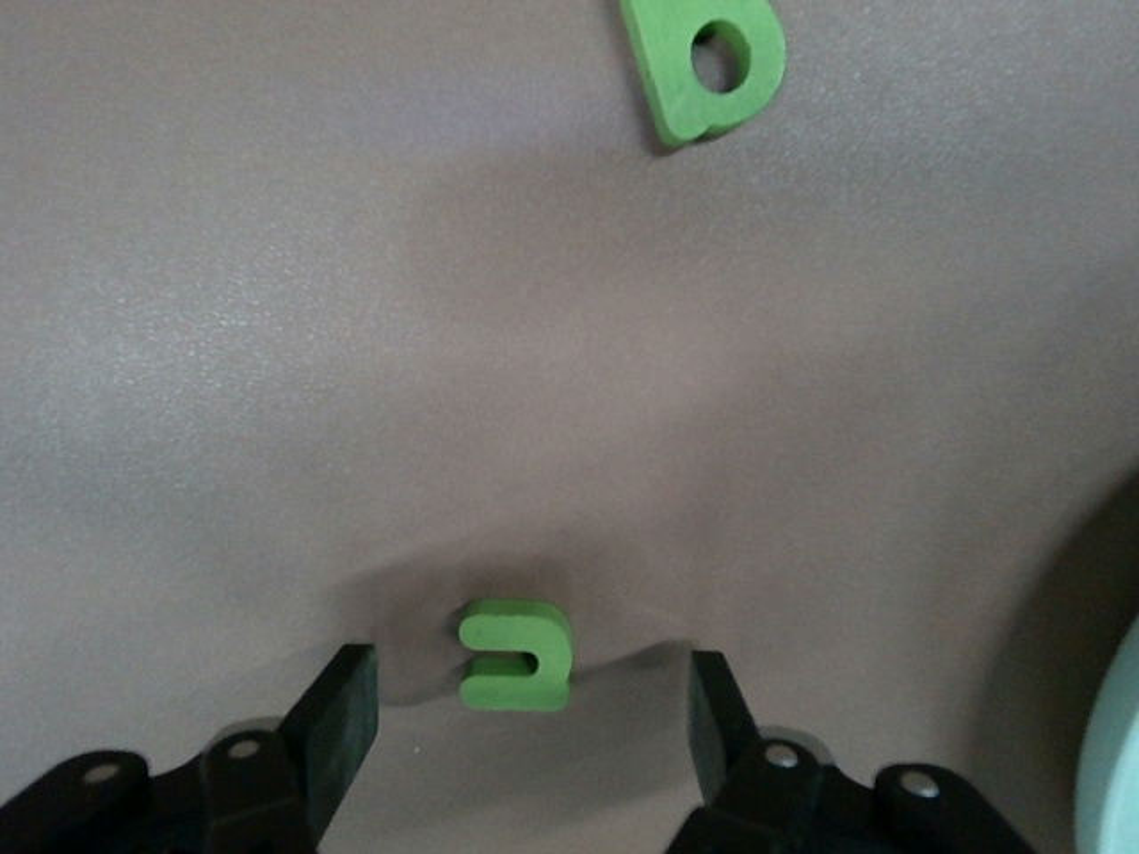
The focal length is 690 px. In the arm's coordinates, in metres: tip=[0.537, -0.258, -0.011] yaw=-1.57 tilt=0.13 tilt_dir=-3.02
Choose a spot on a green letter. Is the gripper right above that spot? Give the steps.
Green letter: pixel (518, 653)
Going straight down, the gripper lands at: (531, 695)
Error right in the image ≈ -0.002 m
Error up in the image ≈ 0.015 m
Image right, in the arm's axes = (cos(yaw), sin(yaw)) = (cos(-1.57), sin(-1.57)) = (0.001, -1.000)
Image up, in the arm's axes = (-sin(yaw), cos(yaw)) = (1.000, 0.001)
Move = error right × image right + error up × image up = -0.002 × (0.001, -1.000) + 0.015 × (1.000, 0.001) = (0.015, 0.002) m
New position = tip + move = (0.537, -0.258) + (0.015, 0.002) = (0.552, -0.256) m
Distance to move = √(0.015² + 0.002²) = 0.015 m
Lined up (within 0.02 m)? 0.015 < 0.02, so yes
